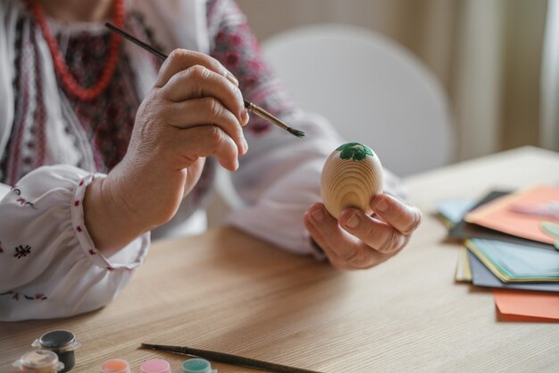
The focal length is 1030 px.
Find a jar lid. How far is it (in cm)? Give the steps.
Location: (58, 341)
Edge pixels: (35, 341), (80, 343)
Size in pixels = √((80 - 35)² + (343 - 341)²) = 45 px
Actual size ≈ 3.1 cm
Depth = focal length · actual size / size in pixels = 1030 · 3.1 / 45 = 71.0 cm
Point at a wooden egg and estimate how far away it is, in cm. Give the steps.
Location: (351, 179)
Edge pixels: (334, 216), (365, 146)
Size in pixels = √((365 - 334)² + (216 - 146)²) = 77 px
Actual size ≈ 5.7 cm
Depth = focal length · actual size / size in pixels = 1030 · 5.7 / 77 = 76.2 cm
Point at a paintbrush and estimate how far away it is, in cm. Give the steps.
Location: (247, 105)
Edge pixels: (104, 24), (303, 135)
Size in pixels = √((303 - 104)² + (135 - 24)²) = 228 px
Actual size ≈ 16.6 cm
Depth = focal length · actual size / size in pixels = 1030 · 16.6 / 228 = 75.0 cm
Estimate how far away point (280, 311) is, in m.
0.794
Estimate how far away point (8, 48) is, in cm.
96.0
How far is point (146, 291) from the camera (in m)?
0.826
